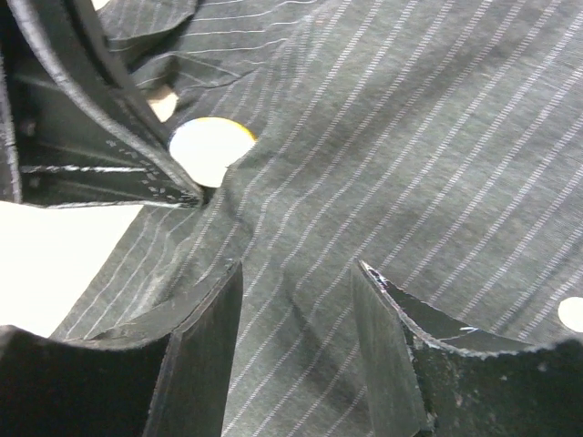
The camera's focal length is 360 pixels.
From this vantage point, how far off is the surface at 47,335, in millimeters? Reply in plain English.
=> Along the camera's viewing axis, the surface at 47,335 is 232 millimeters out.
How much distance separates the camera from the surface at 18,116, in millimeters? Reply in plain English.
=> Relative to the camera, the surface at 18,116 sits at a depth of 125 millimeters.
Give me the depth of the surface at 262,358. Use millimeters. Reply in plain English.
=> The depth of the surface at 262,358 is 167 millimeters.
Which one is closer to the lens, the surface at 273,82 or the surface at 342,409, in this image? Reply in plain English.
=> Of the surface at 273,82 and the surface at 342,409, the lower depth value goes to the surface at 342,409.
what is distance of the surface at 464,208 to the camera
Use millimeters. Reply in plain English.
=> The depth at the surface at 464,208 is 142 millimeters.
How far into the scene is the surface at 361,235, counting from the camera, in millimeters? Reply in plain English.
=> The distance from the camera to the surface at 361,235 is 158 millimeters.
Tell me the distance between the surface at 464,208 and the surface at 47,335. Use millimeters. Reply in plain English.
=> Taking depth into account, the surface at 464,208 and the surface at 47,335 are 259 millimeters apart.
